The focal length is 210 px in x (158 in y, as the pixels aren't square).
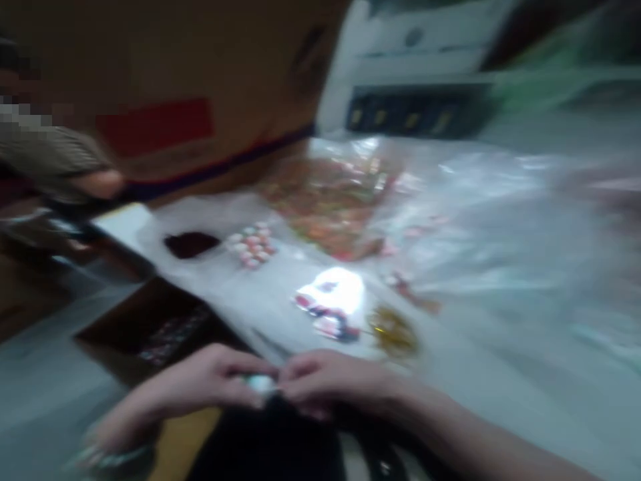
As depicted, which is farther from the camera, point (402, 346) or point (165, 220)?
point (165, 220)

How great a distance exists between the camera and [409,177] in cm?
59.7

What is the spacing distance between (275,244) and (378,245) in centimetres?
23.4

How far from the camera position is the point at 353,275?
46.8cm

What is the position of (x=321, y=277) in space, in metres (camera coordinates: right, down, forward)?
(-0.001, 0.103, 0.455)

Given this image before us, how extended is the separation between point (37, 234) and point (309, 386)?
1815 mm

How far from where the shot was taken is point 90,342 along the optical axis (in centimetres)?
42.3

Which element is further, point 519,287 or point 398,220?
point 398,220

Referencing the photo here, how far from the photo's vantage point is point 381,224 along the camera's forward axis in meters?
0.52

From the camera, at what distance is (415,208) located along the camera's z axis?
1.757 feet

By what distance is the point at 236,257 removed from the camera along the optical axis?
0.46 m

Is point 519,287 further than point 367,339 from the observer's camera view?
No

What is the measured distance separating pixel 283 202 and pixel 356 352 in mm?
512

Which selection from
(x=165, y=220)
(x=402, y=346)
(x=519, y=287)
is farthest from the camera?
(x=165, y=220)

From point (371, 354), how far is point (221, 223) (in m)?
0.46

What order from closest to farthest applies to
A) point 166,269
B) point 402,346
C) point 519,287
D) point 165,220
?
1. point 519,287
2. point 402,346
3. point 166,269
4. point 165,220

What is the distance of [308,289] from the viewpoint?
16.93 inches

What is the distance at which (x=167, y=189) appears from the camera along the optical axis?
502mm

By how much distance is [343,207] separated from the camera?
674mm

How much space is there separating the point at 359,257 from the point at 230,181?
0.44 m

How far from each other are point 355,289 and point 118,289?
140.6 centimetres

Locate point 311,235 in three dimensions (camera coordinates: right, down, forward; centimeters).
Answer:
(-2.5, -1.5, 53.4)

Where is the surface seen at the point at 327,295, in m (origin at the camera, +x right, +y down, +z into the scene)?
(0.011, 0.142, 0.424)
